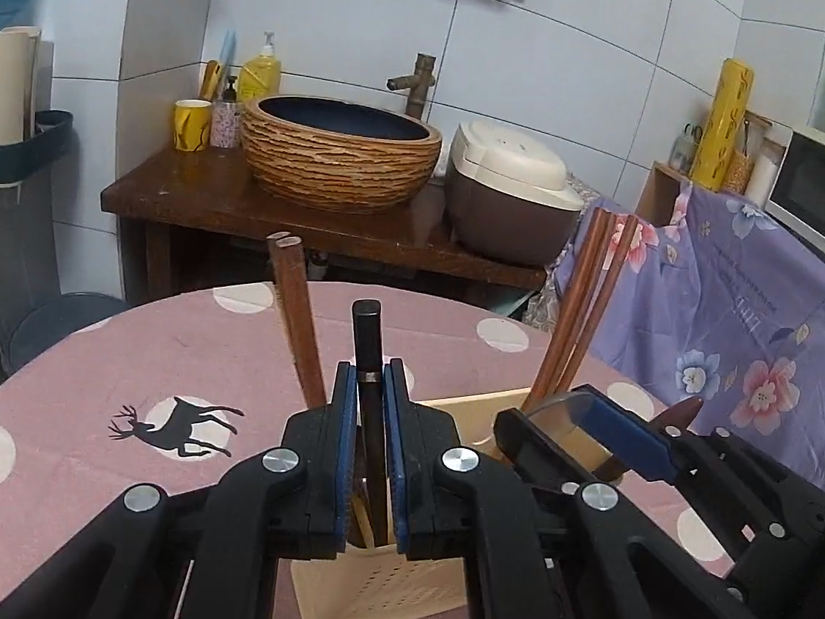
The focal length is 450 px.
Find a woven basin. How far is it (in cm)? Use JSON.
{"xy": [318, 152], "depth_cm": 69.1}
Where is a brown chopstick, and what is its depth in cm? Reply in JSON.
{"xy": [286, 248], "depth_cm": 13.2}
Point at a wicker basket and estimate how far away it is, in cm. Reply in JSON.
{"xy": [367, 589], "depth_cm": 16.1}
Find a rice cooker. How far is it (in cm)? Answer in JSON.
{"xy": [513, 208], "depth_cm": 67.2}
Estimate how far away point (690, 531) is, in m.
0.294
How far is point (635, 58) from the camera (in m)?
0.998
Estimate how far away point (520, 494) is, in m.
0.068
